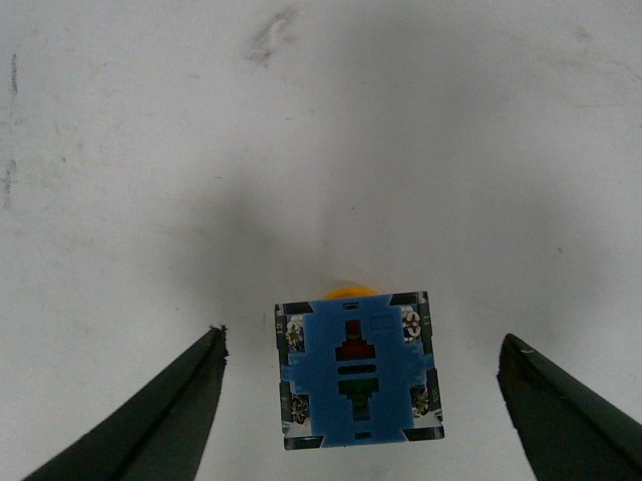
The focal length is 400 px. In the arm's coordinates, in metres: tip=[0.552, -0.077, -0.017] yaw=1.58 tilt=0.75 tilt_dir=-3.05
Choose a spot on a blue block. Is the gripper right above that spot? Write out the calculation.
Blue block: at (358, 381)
Where the gripper would land: (356, 329)
Offset right in the image ≈ 0.000 m
Offset up in the image ≈ -0.011 m
Image right, in the arm's axes = (cos(yaw), sin(yaw)) = (cos(1.58), sin(1.58)) = (-0.009, 1.000)
Image up, in the arm's axes = (-sin(yaw), cos(yaw)) = (-1.000, -0.009)
Move = offset right × image right + offset up × image up = 0.000 × (-0.009, 1.000) + (-0.011) × (-1.000, -0.009) = (0.011, 0.000) m
Target = tip + move = (0.552, -0.077) + (0.011, 0.000) = (0.563, -0.077) m
Distance to move = √(0.011² + 0.000²) = 0.011 m
Lined up (within 0.02 m)? 0.011 < 0.02, so yes
